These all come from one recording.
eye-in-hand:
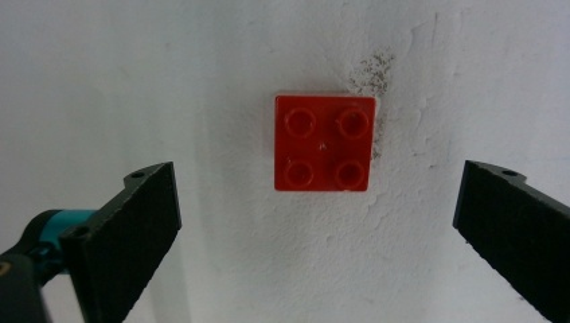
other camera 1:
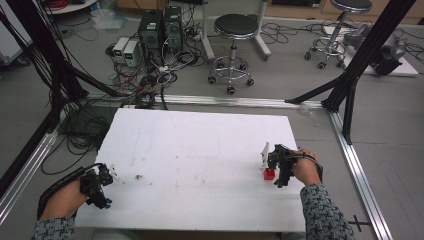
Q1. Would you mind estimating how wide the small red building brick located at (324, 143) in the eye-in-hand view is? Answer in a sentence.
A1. From the image, the width of the small red building brick located at (324, 143) in the eye-in-hand view is estimated at 31 mm.

